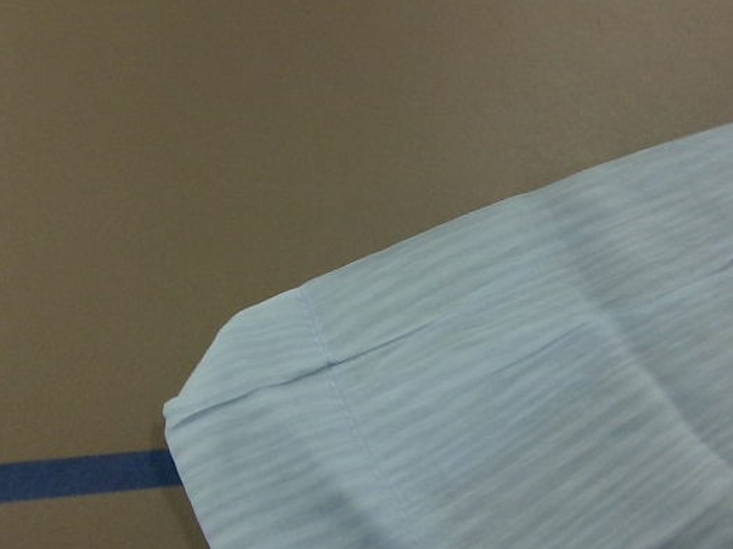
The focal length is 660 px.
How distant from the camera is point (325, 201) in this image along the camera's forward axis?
0.716ft

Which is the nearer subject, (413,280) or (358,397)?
(358,397)

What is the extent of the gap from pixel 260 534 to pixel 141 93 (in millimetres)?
155

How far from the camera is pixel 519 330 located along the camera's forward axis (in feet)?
0.665

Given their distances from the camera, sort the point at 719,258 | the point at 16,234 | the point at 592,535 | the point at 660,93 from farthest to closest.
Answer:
the point at 660,93 > the point at 719,258 > the point at 16,234 > the point at 592,535

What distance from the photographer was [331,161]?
227 mm

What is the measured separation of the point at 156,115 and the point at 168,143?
1.4 centimetres

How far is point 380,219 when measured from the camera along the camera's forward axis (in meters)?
0.217

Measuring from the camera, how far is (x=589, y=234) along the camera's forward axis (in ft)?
0.736

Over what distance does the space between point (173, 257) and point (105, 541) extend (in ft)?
0.272

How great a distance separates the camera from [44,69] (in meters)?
0.230

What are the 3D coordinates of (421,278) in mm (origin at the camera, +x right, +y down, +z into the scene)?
(17, 1, 208)

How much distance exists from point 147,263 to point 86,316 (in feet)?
0.079

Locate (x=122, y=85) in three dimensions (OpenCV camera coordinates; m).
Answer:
(-0.087, -0.067, 0.231)

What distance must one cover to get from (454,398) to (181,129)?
0.129m

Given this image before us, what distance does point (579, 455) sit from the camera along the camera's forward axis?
0.610 ft

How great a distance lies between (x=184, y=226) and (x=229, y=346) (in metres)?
0.045

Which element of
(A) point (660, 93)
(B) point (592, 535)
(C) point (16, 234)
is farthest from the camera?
(A) point (660, 93)

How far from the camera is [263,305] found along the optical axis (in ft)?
0.642

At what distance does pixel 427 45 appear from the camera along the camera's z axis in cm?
26.1

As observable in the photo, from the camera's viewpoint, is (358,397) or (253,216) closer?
(358,397)

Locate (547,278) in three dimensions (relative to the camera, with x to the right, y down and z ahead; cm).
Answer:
(5.8, 0.1, 21.4)

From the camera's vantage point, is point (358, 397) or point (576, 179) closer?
point (358, 397)
